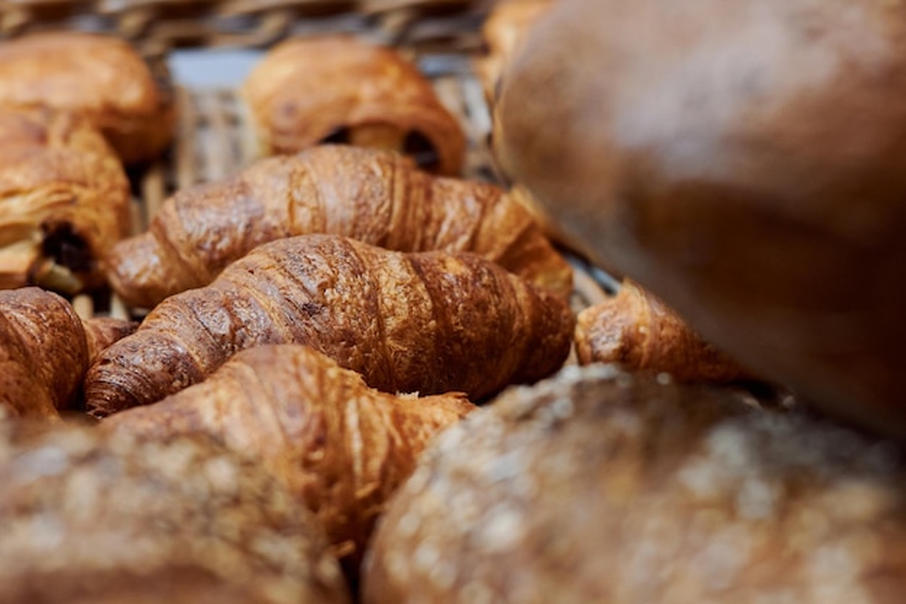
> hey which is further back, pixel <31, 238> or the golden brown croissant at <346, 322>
Pixel <31, 238>
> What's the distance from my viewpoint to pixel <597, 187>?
355 mm
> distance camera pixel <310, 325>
460 mm
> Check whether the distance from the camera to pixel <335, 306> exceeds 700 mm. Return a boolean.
False
